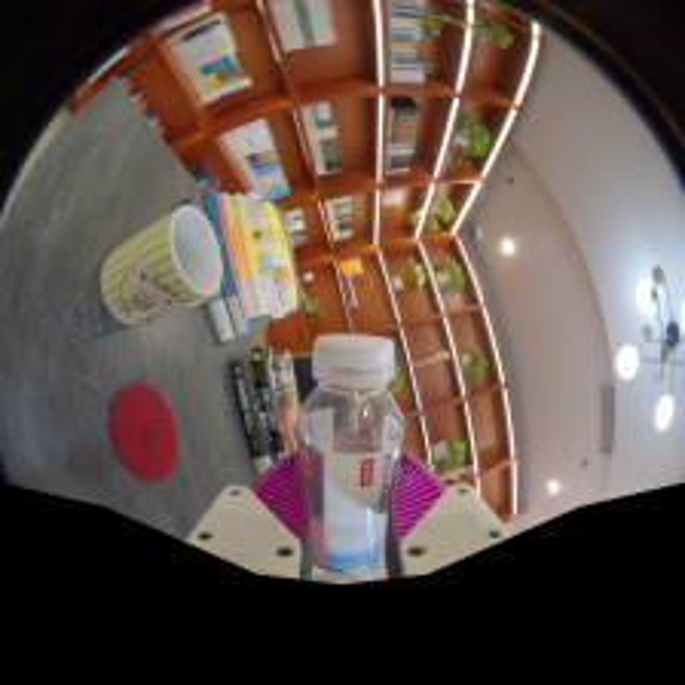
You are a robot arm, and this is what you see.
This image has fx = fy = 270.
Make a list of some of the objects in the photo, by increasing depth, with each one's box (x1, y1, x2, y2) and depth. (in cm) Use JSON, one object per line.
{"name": "yellow striped cup", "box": [101, 205, 223, 324], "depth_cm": 14.6}
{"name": "red round coaster", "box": [110, 385, 177, 480], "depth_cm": 17.3}
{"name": "book", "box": [202, 190, 248, 336], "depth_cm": 32.3}
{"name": "book", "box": [229, 361, 272, 474], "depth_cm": 36.7}
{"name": "book", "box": [251, 349, 284, 462], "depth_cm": 41.8}
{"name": "book", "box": [266, 349, 300, 453], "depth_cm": 48.4}
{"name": "green potted plant", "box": [446, 110, 492, 171], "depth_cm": 115.2}
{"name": "green potted plant", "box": [407, 196, 456, 229], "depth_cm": 201.9}
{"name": "green potted plant", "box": [428, 437, 468, 480], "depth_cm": 205.1}
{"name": "green potted plant", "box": [462, 349, 489, 379], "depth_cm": 217.9}
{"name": "green potted plant", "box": [434, 254, 465, 294], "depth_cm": 230.9}
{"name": "green potted plant", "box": [410, 257, 428, 291], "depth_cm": 231.2}
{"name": "green potted plant", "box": [303, 297, 327, 324], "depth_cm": 248.2}

